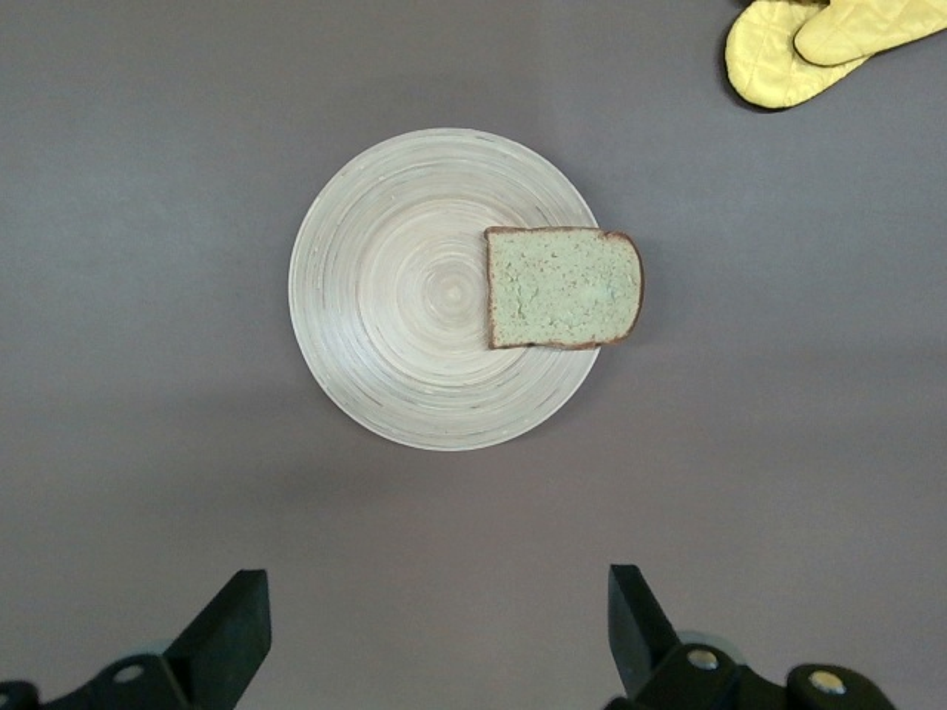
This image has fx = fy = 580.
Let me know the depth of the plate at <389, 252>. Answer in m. 0.556 meters
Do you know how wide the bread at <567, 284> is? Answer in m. 0.139 meters
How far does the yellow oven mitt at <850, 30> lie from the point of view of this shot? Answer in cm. 50.2 centimeters
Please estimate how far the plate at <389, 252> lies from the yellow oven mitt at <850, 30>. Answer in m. 0.457 meters
